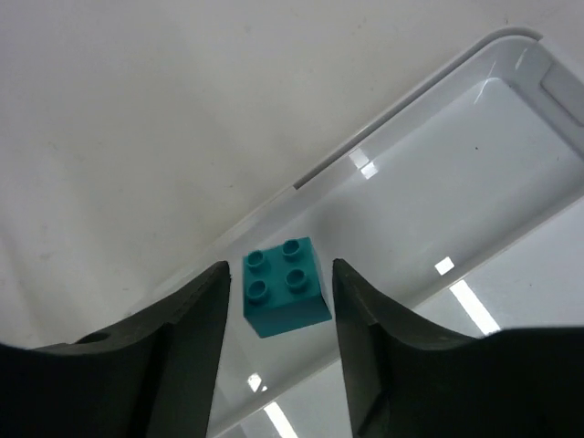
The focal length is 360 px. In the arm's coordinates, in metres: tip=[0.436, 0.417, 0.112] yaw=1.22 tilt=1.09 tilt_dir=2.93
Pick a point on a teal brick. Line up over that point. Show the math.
Teal brick: pixel (283, 291)
Spot straight below the gripper: (281, 268)
Offset right in the image ≈ 0.004 m
Offset up in the image ≈ -0.009 m
Image right, in the arm's axes = (cos(yaw), sin(yaw)) = (cos(1.22), sin(1.22)) = (0.344, 0.939)
Image up, in the arm's axes = (-sin(yaw), cos(yaw)) = (-0.939, 0.344)
Move = offset right × image right + offset up × image up = 0.004 × (0.344, 0.939) + (-0.009) × (-0.939, 0.344) = (0.010, 0.001) m
Goal = tip + move = (0.436, 0.417) + (0.010, 0.001) = (0.446, 0.418) m
Distance to move = √(0.010² + 0.001²) = 0.010 m
Lined up to begin with (within 0.02 m)? 0.010 < 0.02, so yes
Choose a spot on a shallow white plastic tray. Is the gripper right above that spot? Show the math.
Shallow white plastic tray: pixel (463, 178)
Spot straight below the gripper: (281, 268)
Offset right in the image ≈ 0.084 m
Offset up in the image ≈ 0.050 m
Image right, in the arm's axes = (cos(yaw), sin(yaw)) = (cos(1.22), sin(1.22)) = (0.344, 0.939)
Image up, in the arm's axes = (-sin(yaw), cos(yaw)) = (-0.939, 0.344)
Move = offset right × image right + offset up × image up = 0.084 × (0.344, 0.939) + 0.050 × (-0.939, 0.344) = (-0.018, 0.096) m
Goal = tip + move = (0.436, 0.417) + (-0.018, 0.096) = (0.418, 0.513) m
Distance to move = √((-0.018)² + 0.096²) = 0.098 m
Lined up (within 0.02 m)? 0.098 ≥ 0.02, so no
